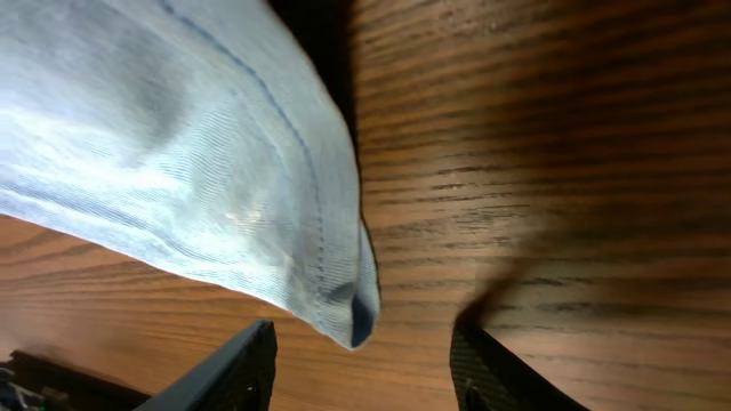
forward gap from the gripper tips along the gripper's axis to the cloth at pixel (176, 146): 1 cm
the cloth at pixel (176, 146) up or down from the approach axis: up
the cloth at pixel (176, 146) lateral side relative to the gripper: left
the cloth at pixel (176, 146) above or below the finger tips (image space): above
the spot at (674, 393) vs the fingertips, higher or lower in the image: lower
